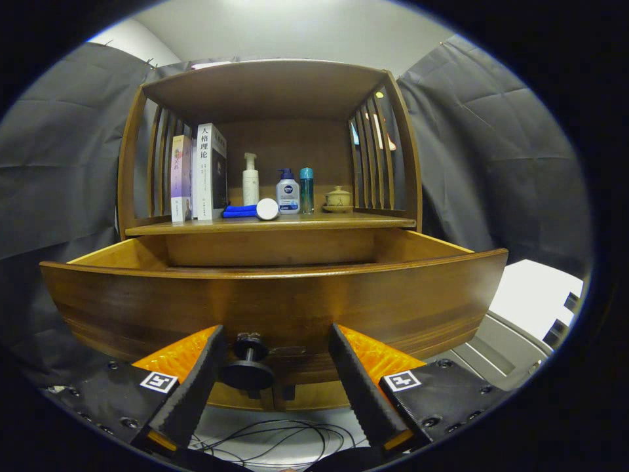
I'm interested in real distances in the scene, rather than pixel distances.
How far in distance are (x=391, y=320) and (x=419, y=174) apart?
308 mm

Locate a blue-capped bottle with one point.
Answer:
(287,191)

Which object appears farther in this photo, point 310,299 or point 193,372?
point 310,299

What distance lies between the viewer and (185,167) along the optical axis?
0.42m

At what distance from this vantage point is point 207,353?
0.293 ft

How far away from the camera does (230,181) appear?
626mm

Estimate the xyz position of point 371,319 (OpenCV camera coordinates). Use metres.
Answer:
(0.046, 0.072, 0.149)

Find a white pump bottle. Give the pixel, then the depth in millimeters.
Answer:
(250, 180), 542 millimeters

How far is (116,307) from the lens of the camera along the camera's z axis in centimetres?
11.2

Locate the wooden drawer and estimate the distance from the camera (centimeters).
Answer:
[276,309], 13.4 centimeters

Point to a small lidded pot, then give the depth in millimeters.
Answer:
(337, 197), 590 millimeters

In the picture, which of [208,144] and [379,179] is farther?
[379,179]

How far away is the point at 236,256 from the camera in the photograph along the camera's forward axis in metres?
0.44

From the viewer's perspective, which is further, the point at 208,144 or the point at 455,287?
the point at 208,144

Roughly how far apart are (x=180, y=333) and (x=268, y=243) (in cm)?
33.1

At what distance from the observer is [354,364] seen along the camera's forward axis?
9.1 centimetres

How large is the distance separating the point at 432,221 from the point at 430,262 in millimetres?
1010

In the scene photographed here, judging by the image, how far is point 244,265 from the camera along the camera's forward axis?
449mm

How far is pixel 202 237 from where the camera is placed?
1.380 feet

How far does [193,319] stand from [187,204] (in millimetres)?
408

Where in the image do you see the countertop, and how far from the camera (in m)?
(342, 224), 0.334 m

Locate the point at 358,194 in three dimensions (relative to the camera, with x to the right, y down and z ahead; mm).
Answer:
(144, -152, 667)
